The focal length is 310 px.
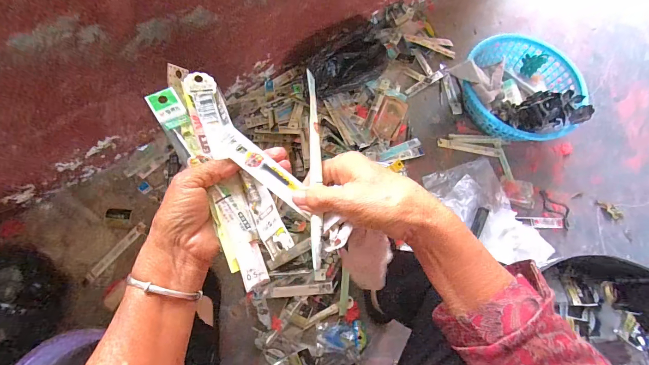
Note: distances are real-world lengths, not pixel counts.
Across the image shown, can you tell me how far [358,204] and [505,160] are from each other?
2.533 feet

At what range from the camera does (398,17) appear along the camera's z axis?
0.97m

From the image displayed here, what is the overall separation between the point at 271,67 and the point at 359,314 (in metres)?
0.69

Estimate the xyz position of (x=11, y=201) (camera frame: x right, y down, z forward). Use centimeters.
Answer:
(-73.9, 4.4, 72.2)

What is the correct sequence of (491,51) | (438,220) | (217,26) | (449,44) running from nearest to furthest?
(438,220), (217,26), (491,51), (449,44)

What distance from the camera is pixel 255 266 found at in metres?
0.28

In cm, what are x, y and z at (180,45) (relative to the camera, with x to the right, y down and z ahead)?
(-31.0, -29.6, 65.9)

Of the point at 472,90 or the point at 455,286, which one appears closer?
the point at 455,286

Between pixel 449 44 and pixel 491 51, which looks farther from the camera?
pixel 449 44

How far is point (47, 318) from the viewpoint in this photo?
643mm

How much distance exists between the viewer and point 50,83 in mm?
585

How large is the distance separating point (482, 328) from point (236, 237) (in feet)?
0.70

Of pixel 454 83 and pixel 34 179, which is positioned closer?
pixel 34 179

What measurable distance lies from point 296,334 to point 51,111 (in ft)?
2.28

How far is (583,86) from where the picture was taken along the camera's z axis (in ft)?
2.69

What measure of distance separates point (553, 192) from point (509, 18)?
2.114 feet

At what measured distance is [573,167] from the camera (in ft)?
2.85

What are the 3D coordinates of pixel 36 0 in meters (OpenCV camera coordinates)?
(-0.443, -0.280, 0.471)

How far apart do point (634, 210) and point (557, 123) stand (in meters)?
0.32

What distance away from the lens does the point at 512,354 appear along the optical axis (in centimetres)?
23.1

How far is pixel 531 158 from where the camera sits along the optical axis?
0.84 meters

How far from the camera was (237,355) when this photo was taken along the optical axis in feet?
2.19

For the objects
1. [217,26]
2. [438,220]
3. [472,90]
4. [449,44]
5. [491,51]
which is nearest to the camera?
[438,220]
